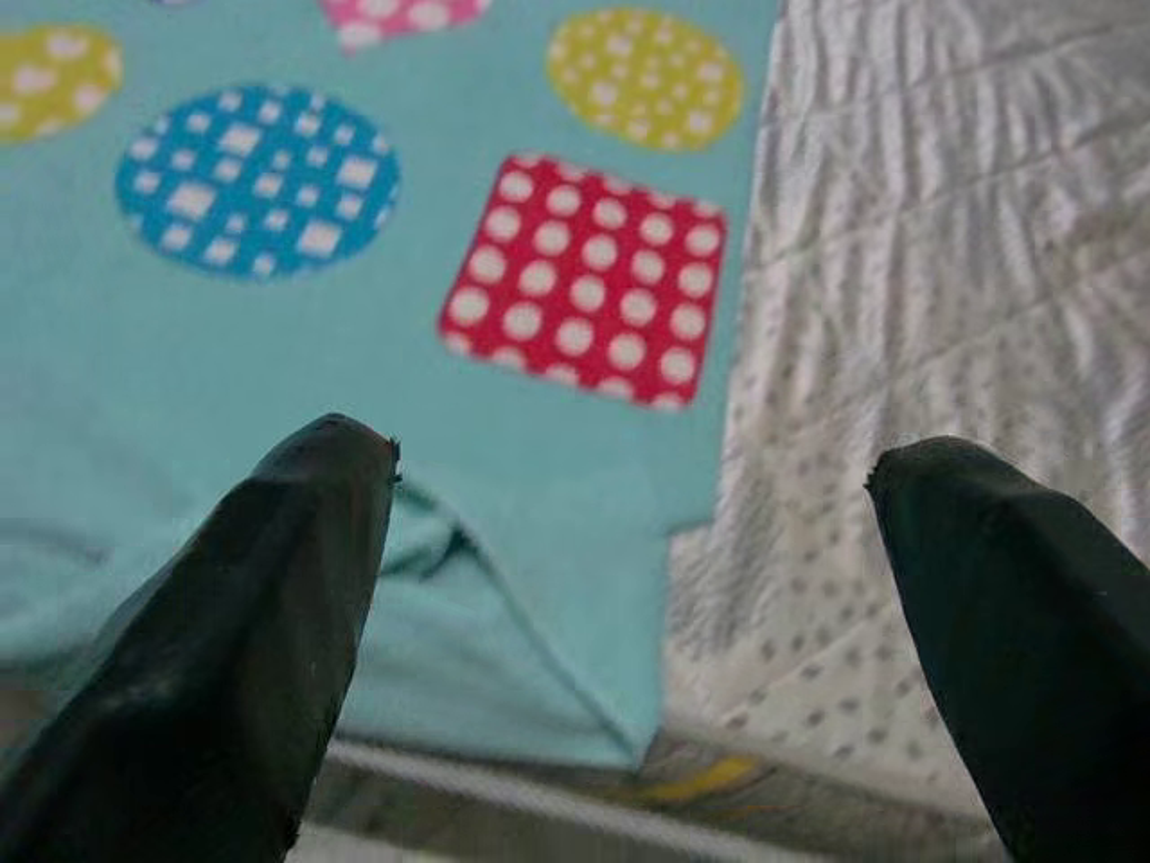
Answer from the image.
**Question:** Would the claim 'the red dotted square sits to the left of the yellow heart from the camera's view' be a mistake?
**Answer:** yes

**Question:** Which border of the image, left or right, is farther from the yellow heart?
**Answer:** right

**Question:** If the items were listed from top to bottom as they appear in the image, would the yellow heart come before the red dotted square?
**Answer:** yes

